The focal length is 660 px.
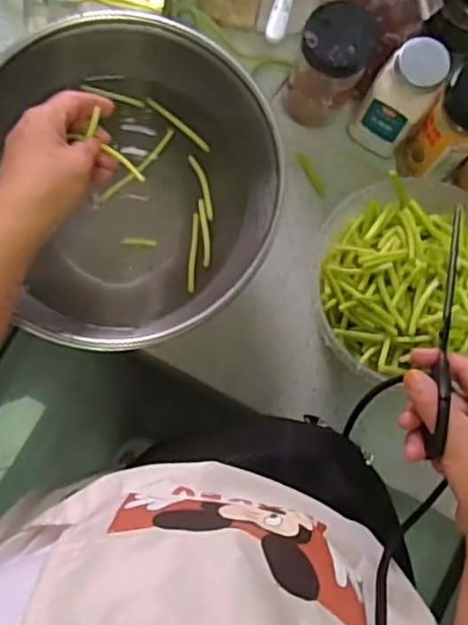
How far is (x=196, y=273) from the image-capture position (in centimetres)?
54.0

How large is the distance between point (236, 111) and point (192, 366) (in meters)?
0.223

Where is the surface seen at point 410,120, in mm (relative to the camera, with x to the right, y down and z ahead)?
(146, -160, 570)

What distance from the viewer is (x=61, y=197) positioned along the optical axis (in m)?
0.429

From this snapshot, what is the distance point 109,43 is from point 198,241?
166 millimetres

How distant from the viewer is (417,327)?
1.741 ft

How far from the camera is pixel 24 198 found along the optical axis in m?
0.412

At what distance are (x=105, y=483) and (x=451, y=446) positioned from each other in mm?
224

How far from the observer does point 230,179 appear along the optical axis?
0.554 meters

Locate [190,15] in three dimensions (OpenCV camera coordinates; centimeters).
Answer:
(-4.3, -27.7, 63.1)

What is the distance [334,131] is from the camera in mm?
642

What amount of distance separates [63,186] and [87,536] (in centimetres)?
23.4

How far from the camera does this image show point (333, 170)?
0.654m

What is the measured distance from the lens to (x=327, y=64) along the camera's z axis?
0.538 m

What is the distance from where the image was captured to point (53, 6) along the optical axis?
535 mm

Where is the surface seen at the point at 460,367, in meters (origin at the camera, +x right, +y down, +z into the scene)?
(0.153, 0.039, 0.455)

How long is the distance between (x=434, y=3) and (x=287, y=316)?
27.5 cm

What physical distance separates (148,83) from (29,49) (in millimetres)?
94
